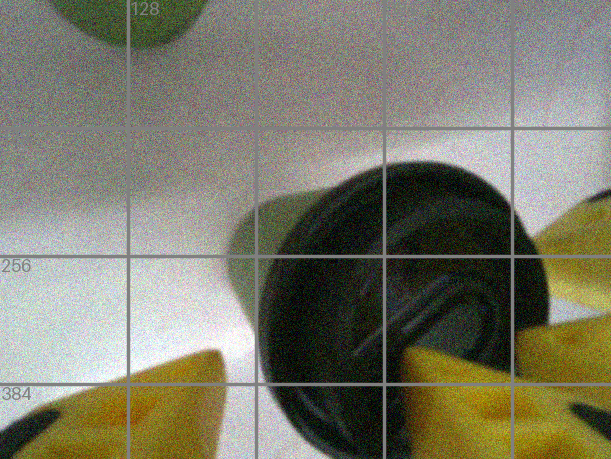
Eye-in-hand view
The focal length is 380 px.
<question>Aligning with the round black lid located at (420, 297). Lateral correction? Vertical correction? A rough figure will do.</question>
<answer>Right by 3 centimeters, up by 2 centimeters</answer>
